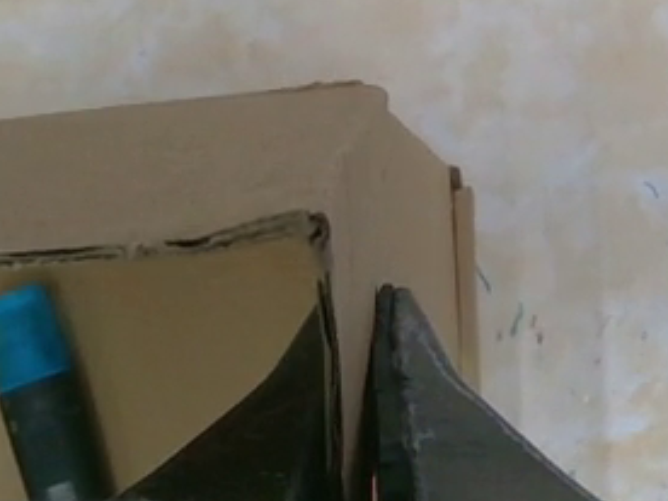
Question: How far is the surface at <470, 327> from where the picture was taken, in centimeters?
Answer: 35.4

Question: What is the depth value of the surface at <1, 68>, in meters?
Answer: 0.400

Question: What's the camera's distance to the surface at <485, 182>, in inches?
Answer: 14.3

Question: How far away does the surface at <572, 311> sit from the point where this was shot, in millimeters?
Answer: 354

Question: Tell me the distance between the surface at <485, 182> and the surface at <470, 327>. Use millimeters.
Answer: 51

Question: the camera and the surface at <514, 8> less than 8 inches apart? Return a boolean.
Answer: False

